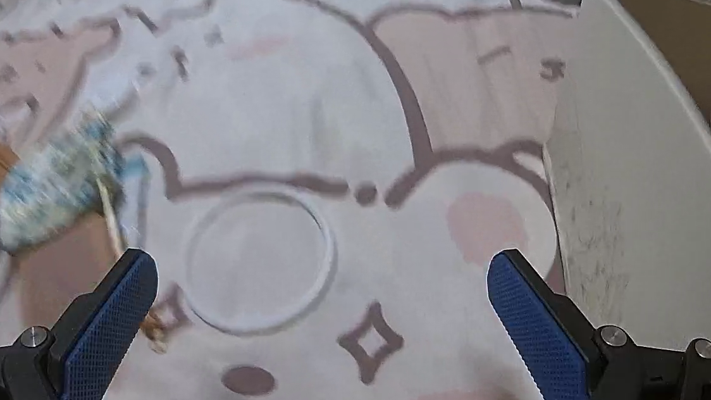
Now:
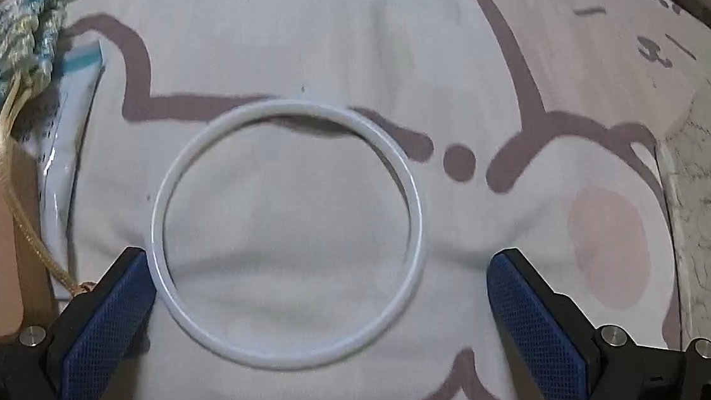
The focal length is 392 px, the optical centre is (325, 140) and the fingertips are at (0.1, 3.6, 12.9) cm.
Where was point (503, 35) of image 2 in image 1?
[409, 103]
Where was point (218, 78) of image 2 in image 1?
[220, 169]
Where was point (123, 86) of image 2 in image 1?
[162, 179]
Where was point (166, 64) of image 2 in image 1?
[187, 162]
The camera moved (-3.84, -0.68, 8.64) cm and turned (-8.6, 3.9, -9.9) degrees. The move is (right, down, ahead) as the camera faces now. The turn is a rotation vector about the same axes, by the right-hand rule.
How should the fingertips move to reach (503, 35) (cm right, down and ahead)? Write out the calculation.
In image 1: (409, 103)
Lens distortion: too large to triangulate
Estimated depth: about 16.6 cm
Right of the camera: about 8.4 cm
Down from the camera: about -4.9 cm
From the fingertips = (right, down, depth) - fingertips = (8.4, -4.9, 16.6) - (0.1, 3.6, 12.9) = (8.3, -8.5, 3.7) cm
Between the fingers? no
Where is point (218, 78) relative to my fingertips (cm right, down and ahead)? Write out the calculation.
In image 1: (220, 169)
Lens distortion: small
Without the rotation = (220, 169) rotated by (8.6, -3.9, 9.9) degrees = (192, 89)
Disparity in x = 192 - 218 = -26 px
Pixels from centre = 192 - 325 = -133 px
Depth = (focal length * move right - pixels from centre * move ahead) / disparity = (392 * (-3.84) - (-133) * 8.64) / (-26) = (-1505.28 - (-1149.12)) / (-26) = -356.16 / (-26) = 13.7 cm
Right of the camera = (x - centre x) * depth / focal length = (218 - 325) * 13.7 / 392 = -3.7 cm
Down from the camera = (y - centre y) * depth / focal length = (78 - 140) * 13.7 / 392 = -2.2 cm
From the fingertips = (right, down, depth) - fingertips = (-3.7, -2.2, 13.7) - (0.1, 3.6, 12.9) = (-3.8, -5.8, 0.8) cm
Between the fingers? no
